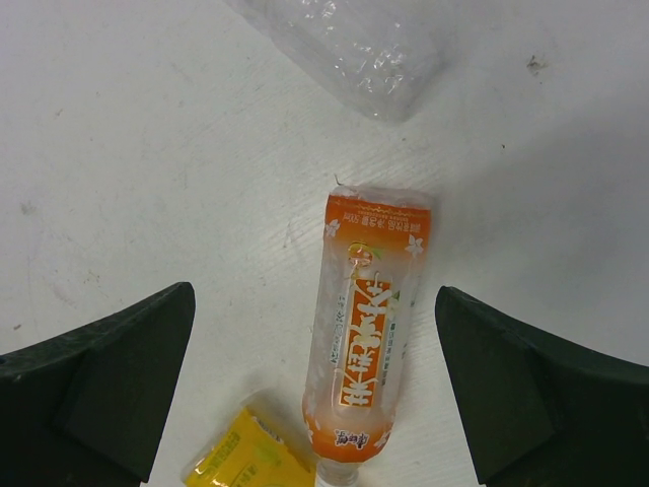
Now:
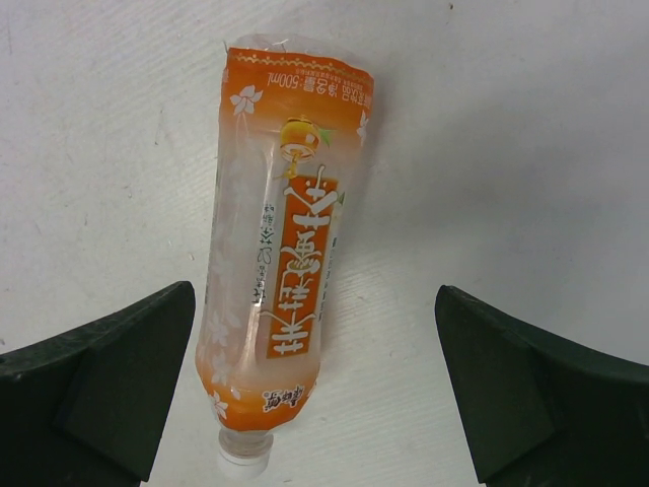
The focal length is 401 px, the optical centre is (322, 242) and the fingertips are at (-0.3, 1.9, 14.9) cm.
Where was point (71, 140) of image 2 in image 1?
[223, 245]
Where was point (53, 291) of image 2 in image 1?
[203, 355]
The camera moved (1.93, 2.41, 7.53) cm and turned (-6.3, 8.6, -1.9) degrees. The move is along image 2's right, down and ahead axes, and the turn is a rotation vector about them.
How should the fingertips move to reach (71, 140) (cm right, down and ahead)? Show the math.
Same point in image 1: (223, 245)
Lens distortion: small
Without the rotation = (223, 245) rotated by (6.3, -8.6, 1.9) degrees = (156, 195)
Disparity in x = 156 - 71 = 85 px
Pixels from centre = 156 - 322 = -166 px
Depth = (focal length * move right - pixels from centre * move ahead) / disparity = (401 * 1.93 - (-166) * 7.53) / 85 = (773.93 - (-1249.98)) / 85 = 2023.91 / 85 = 23.8 cm
Right of the camera: about -15.1 cm
Down from the camera: about -6.1 cm
From the fingertips = (right, down, depth) - fingertips = (-15.1, -6.1, 23.8) - (-0.3, 1.9, 14.9) = (-14.8, -8.0, 8.9) cm
Between the fingers? no
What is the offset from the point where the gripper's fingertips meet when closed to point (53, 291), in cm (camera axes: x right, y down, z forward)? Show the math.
Same point in image 1: (203, 355)
Lens distortion: small
Without the rotation = (203, 355) rotated by (6.3, -8.6, 1.9) degrees = (135, 309)
Disparity in x = 135 - 53 = 82 px
Pixels from centre = 135 - 322 = -187 px
Depth = (focal length * move right - pixels from centre * move ahead) / disparity = (401 * 1.93 - (-187) * 7.53) / 82 = (773.93 - (-1408.11)) / 82 = 2182.04 / 82 = 26.6 cm
Right of the camera: about -18.1 cm
Down from the camera: about 3.3 cm
From the fingertips = (right, down, depth) - fingertips = (-18.1, 3.3, 26.6) - (-0.3, 1.9, 14.9) = (-17.8, 1.4, 11.7) cm
Between the fingers? no
